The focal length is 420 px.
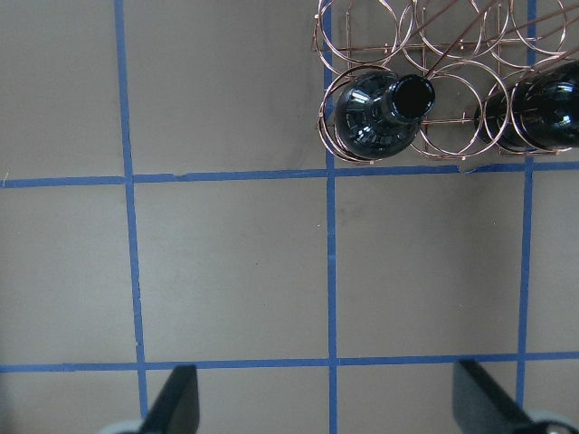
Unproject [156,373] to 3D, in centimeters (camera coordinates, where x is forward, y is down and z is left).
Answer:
(53.8, 20.6, 17.8)

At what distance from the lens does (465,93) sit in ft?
1.616

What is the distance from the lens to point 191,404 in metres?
0.135

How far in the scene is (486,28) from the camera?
1.588 feet

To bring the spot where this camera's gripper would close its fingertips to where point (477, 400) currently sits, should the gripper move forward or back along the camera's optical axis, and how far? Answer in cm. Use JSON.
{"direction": "back", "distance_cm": 3.3}

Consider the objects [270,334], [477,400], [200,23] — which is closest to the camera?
[477,400]

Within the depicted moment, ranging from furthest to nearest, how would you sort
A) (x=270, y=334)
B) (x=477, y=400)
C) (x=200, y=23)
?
(x=270, y=334) → (x=200, y=23) → (x=477, y=400)

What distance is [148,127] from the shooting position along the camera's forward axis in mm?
501

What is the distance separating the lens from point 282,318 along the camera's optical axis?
20.78 inches

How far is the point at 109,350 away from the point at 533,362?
1.776 ft

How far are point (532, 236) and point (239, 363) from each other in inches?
15.71

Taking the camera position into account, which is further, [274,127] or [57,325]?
[57,325]

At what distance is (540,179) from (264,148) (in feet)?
1.099

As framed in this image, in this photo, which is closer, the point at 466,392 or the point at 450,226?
the point at 466,392

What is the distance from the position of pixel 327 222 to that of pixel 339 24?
9.16 inches

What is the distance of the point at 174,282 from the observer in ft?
1.718

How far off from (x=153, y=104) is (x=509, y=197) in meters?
0.444

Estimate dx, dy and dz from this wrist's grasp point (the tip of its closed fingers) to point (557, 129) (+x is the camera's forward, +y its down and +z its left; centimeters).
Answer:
(18.6, -13.0, -20.7)

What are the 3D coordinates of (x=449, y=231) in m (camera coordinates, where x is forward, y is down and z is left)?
(0.512, 0.022, -0.189)

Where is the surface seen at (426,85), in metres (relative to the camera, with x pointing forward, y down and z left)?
(0.244, -0.075, -0.077)

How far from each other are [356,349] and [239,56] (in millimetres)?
387

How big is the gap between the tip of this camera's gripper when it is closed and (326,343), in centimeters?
38.7

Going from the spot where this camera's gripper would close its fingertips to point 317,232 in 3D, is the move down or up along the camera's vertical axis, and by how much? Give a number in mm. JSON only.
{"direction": "up", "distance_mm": 37}

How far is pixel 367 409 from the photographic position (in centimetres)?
54.1

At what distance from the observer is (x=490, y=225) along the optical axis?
0.511 metres

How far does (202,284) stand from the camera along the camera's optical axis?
52.4 cm

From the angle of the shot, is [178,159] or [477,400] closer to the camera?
[477,400]
